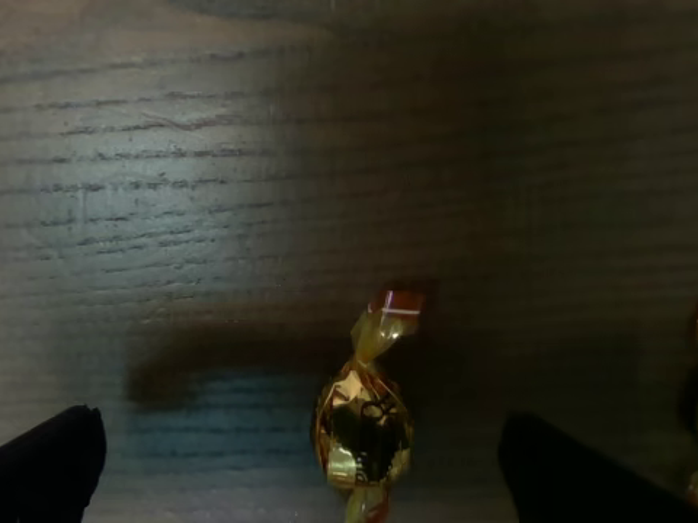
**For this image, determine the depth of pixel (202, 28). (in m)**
0.088 m

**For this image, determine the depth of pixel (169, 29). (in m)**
0.087 m

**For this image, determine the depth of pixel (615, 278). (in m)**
0.104 m

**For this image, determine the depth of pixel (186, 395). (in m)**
0.102 m

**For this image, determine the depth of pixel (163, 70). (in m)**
0.089 m

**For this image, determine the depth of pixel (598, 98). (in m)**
0.097 m

